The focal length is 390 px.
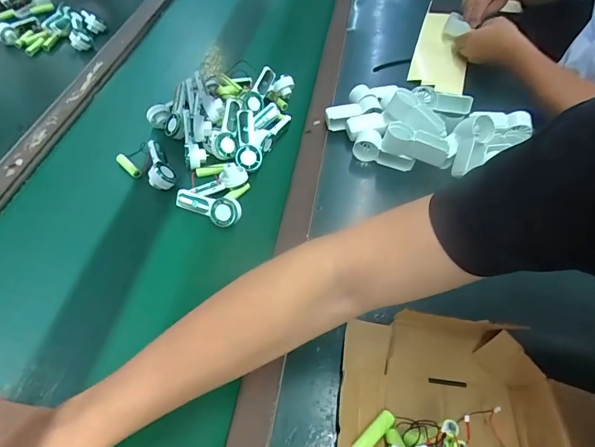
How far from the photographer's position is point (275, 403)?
38.8cm

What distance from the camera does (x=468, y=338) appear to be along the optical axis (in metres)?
0.41

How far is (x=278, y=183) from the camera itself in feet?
2.00

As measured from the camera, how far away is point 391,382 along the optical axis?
404 mm

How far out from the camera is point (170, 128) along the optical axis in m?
0.64

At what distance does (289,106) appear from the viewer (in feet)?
2.23

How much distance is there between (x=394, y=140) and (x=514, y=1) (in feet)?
1.42

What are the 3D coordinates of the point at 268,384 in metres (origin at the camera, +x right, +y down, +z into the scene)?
(-0.030, 0.164, 0.396)

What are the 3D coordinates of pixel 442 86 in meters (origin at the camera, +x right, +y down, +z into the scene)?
(0.276, -0.260, 0.739)

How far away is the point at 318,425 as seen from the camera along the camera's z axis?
380 millimetres

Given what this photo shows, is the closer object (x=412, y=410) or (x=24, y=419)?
(x=24, y=419)

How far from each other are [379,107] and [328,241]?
368mm

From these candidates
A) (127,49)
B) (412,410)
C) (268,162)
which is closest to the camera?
(412,410)

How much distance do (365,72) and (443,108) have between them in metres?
0.30

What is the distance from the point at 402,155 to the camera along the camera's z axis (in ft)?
1.82

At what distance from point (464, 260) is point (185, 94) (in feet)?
1.70

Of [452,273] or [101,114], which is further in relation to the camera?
[101,114]

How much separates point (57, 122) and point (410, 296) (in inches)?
26.68

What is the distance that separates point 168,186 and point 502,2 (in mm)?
671

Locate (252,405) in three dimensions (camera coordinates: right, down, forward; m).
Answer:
(-0.045, 0.180, 0.385)

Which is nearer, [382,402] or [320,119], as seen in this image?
[382,402]

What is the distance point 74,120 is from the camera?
705 millimetres

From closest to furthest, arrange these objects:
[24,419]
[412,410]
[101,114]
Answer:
1. [24,419]
2. [412,410]
3. [101,114]
